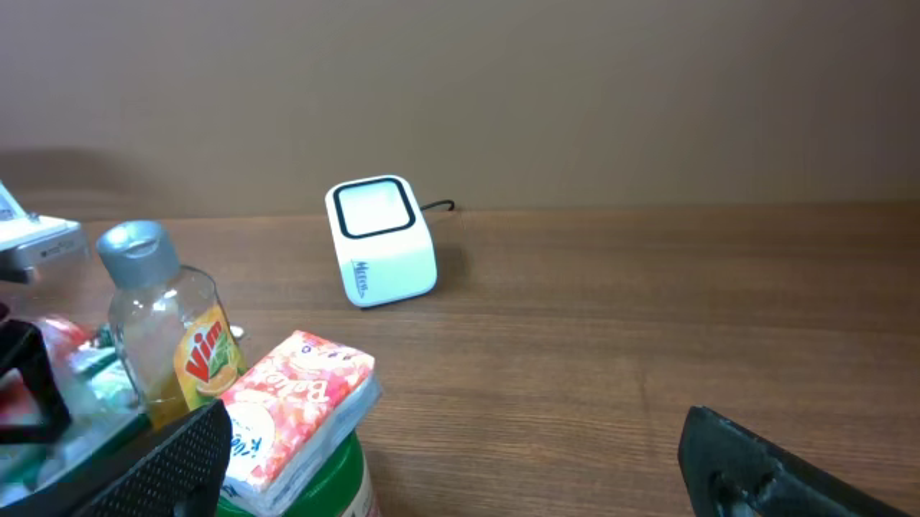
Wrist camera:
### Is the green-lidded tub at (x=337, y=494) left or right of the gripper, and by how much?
It comes to 4.9cm to the left.

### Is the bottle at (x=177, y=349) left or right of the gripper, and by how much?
It comes to 14.6cm to the left.

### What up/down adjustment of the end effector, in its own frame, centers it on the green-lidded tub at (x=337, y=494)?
Nudge it 9.8cm down.

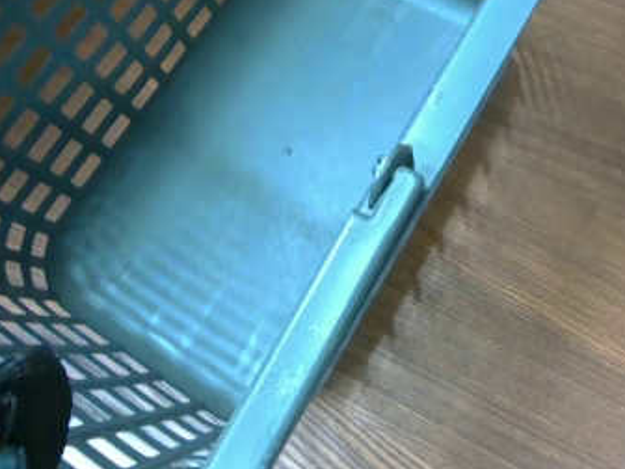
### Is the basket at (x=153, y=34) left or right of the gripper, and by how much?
It comes to 17.3cm to the left.

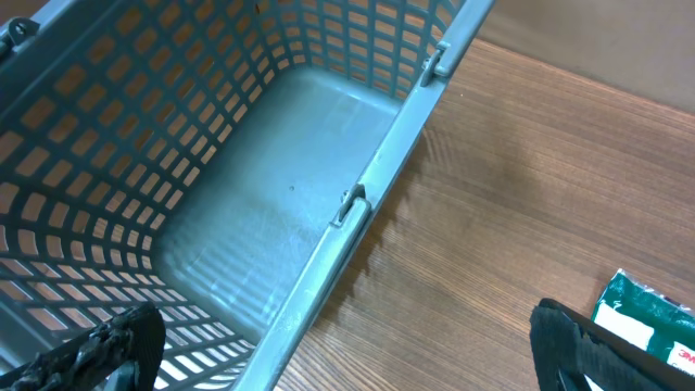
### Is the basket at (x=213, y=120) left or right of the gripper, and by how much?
It comes to 17.3cm to the left.

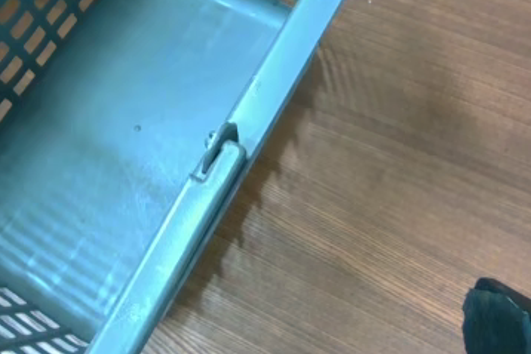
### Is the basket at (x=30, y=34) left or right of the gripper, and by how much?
It comes to 17.3cm to the left.

